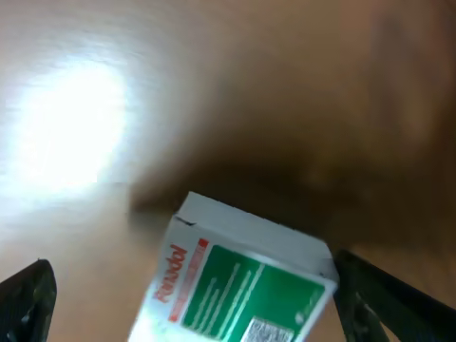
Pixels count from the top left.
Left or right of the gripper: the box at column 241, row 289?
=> right
